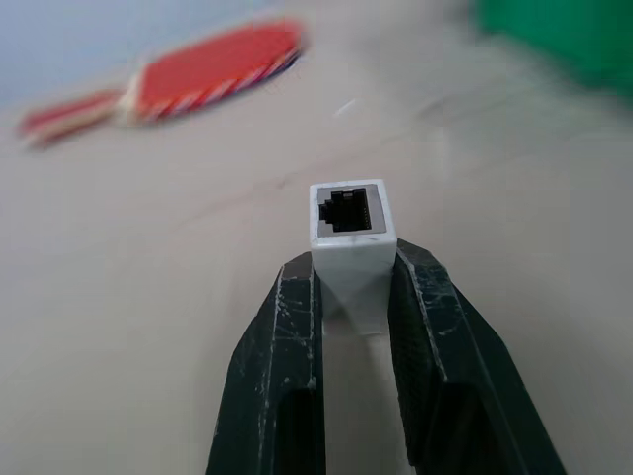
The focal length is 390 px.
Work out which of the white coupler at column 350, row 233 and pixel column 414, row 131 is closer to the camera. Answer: the white coupler at column 350, row 233
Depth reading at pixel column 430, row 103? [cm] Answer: roughly 20.7 cm
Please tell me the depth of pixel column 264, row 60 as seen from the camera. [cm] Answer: roughly 27.8 cm
